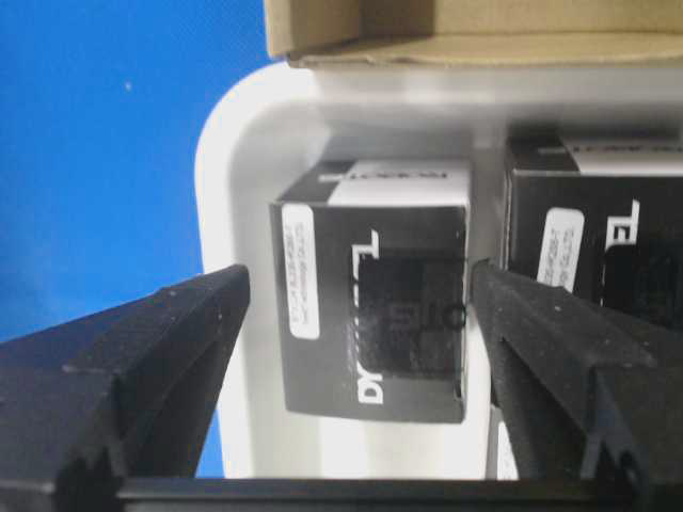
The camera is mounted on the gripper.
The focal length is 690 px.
Prompt: Is point column 328, row 450 nearer the camera than point column 672, row 61 is? Return JSON.
Response: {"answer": false}

Prompt: Tell me the distance from the camera to point column 597, row 355. I need it in centimetres. Round it. Return JSON.
Response: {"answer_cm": 10}

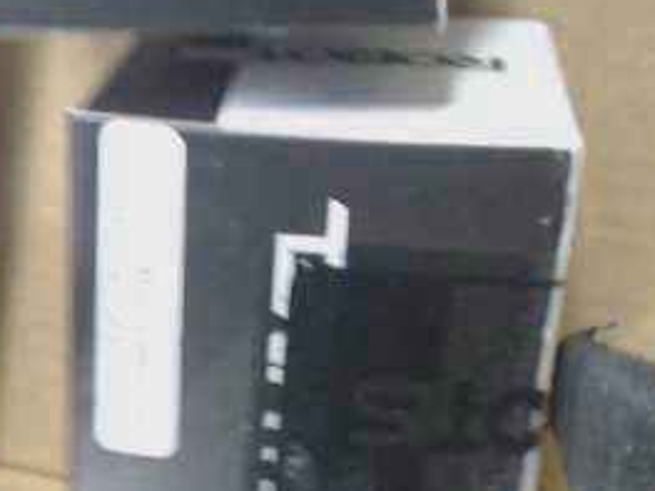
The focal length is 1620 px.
Prompt: Is point column 584, row 208 nearer the camera than point column 414, row 56 is? Return JSON.
Response: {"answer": false}

Prompt: Tell me the distance from the camera to point column 272, row 449. I need it in centimetres. Round it. Return JSON.
Response: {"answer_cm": 16}

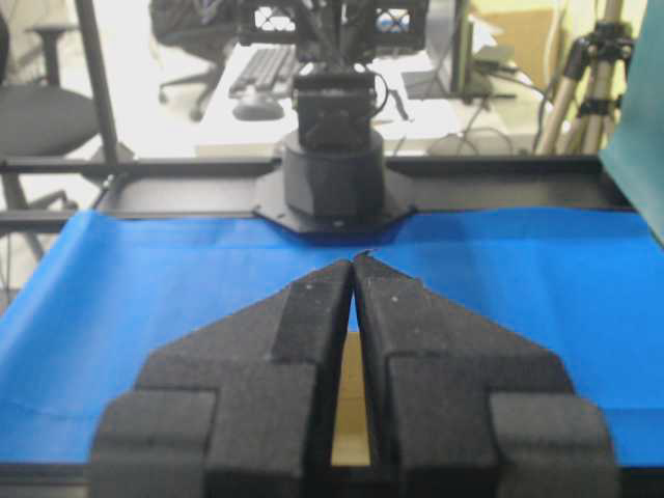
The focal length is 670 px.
Prompt: Is point column 600, row 442 nearer the camera than point column 85, row 23 is? Return JSON.
Response: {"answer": true}

Prompt: Tell me the distance from the camera to point column 384, row 245. I need it in centimetres. Round it. Return JSON.
Response: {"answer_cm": 58}

